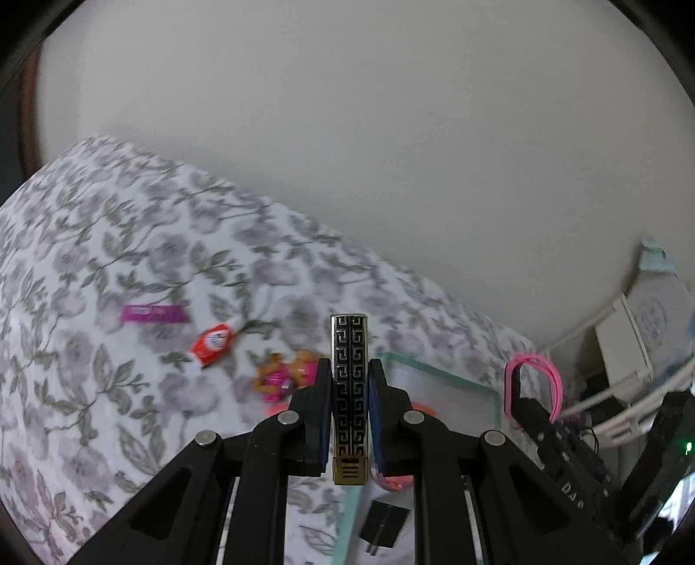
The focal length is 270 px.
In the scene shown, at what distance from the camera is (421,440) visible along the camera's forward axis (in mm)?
70

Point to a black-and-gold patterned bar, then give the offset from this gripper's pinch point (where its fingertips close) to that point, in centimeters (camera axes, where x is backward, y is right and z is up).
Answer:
[349,347], offset (1.3, 0.2, 1.3)

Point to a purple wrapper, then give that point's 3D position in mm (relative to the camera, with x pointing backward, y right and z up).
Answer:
[152,313], at (-248, -223, -17)

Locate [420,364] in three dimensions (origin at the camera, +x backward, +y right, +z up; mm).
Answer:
(-346, 100, -89)

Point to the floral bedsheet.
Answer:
[87,260]

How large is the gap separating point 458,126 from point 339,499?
0.517 m

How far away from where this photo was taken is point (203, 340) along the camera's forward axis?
255 mm

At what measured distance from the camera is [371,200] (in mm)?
431

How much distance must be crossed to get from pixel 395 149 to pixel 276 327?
12.42 inches

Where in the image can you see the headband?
(542, 370)

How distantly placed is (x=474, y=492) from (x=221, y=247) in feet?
1.264

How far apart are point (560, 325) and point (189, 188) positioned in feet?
2.892

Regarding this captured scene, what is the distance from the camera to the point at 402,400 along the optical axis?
93mm

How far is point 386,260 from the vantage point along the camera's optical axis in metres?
0.476

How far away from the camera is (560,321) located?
517mm

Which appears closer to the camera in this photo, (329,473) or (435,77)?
(329,473)

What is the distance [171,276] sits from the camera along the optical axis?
0.292m

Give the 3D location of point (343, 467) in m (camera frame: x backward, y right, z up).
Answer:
(-0.106, -0.001, -0.078)

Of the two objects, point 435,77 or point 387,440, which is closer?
point 387,440

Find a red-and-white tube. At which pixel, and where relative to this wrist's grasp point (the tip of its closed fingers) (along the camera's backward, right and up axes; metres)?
(215, 343), offset (-0.129, -0.140, -0.013)

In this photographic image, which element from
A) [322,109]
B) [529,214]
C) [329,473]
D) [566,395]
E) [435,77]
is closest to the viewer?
[329,473]

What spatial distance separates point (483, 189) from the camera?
0.373 metres
